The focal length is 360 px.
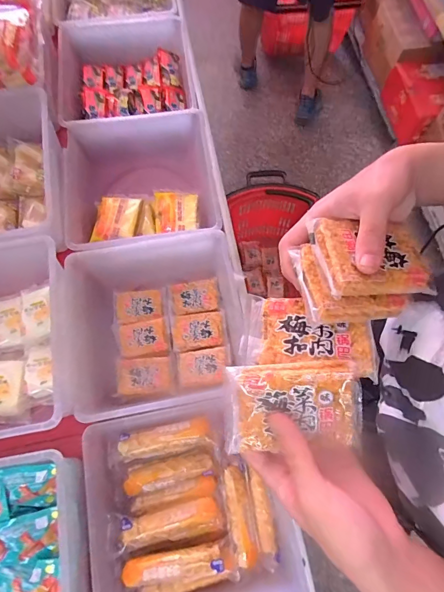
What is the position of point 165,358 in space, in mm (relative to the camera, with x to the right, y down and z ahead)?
(-109, 122, 698)

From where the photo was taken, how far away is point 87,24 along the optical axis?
2.832 ft

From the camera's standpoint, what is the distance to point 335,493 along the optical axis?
264 mm

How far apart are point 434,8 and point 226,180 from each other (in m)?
1.05

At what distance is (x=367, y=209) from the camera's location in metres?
0.29

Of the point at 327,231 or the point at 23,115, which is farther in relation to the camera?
the point at 23,115

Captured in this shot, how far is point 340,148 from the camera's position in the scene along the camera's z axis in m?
1.82

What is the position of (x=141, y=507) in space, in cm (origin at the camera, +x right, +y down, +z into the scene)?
(-13.7, 36.0, 61.1)

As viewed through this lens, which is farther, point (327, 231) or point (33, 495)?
point (33, 495)

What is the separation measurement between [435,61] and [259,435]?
1.92m

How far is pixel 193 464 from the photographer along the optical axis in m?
0.63

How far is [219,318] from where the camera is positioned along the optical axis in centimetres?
73.1

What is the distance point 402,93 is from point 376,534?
5.887 ft

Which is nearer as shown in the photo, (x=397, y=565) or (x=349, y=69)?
(x=397, y=565)

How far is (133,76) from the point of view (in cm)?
90.4

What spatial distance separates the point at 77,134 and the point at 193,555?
82.1 centimetres

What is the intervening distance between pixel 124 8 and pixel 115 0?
32mm

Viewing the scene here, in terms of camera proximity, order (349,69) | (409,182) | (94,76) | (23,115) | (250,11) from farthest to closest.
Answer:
1. (349,69)
2. (250,11)
3. (94,76)
4. (23,115)
5. (409,182)

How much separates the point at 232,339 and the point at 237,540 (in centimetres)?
32.9

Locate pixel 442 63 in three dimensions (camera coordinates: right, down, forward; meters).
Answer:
(0.952, -1.004, 1.552)

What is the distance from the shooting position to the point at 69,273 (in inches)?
25.40

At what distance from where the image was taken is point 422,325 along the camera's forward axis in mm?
322

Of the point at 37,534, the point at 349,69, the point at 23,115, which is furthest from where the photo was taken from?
the point at 349,69
